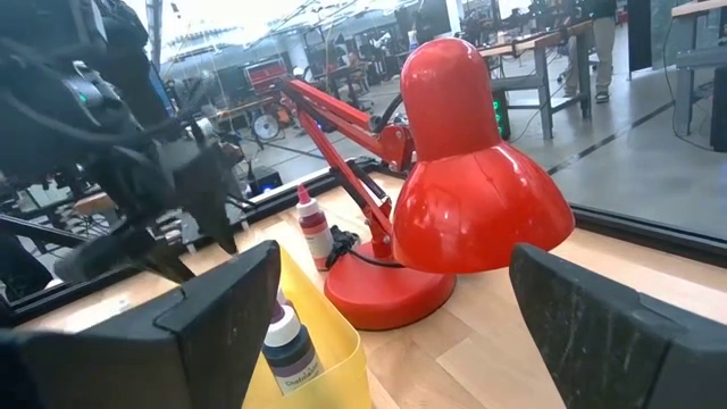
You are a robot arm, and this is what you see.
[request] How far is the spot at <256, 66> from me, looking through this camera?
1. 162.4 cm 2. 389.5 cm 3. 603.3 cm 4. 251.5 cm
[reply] 2.
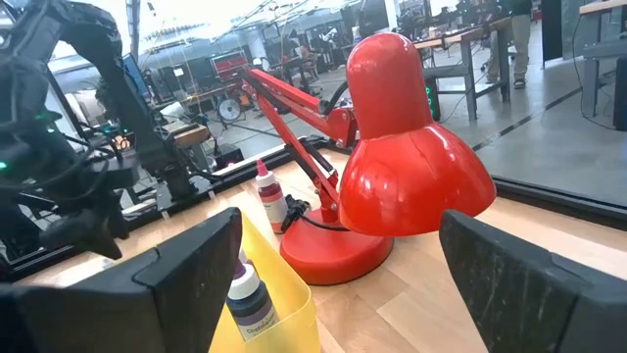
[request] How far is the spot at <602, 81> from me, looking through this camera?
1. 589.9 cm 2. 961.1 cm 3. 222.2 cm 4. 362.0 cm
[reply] 3.
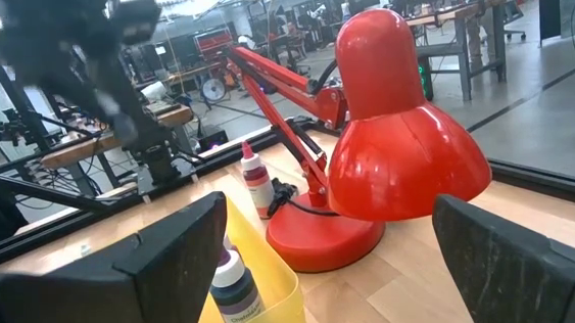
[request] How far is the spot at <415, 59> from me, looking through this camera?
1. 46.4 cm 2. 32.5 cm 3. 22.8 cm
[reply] 3.
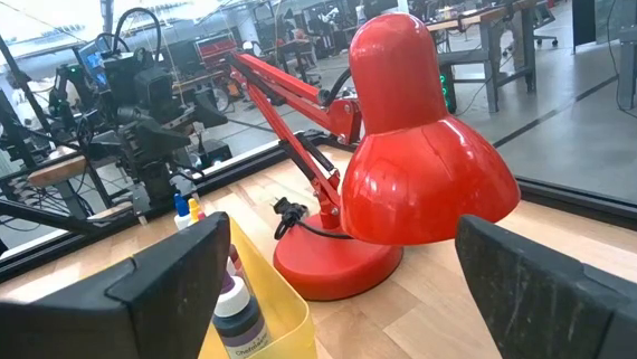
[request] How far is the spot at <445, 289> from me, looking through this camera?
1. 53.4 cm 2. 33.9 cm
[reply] 2.
